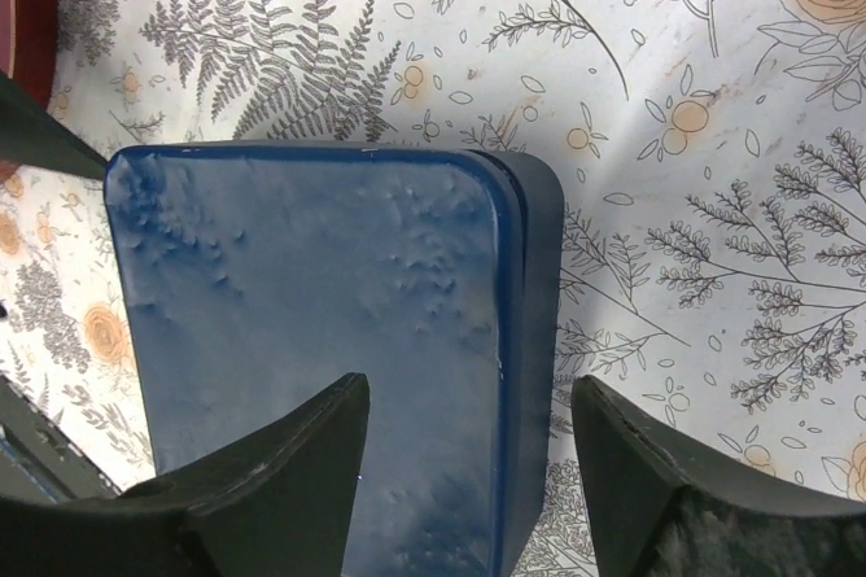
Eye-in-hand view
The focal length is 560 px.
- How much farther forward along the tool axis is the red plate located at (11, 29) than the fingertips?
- Approx. 22.6 cm.
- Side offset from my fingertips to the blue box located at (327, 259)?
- Roughly 5.1 cm left.
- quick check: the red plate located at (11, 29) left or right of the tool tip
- Left for the red plate located at (11, 29).
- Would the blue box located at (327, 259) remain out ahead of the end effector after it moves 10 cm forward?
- No
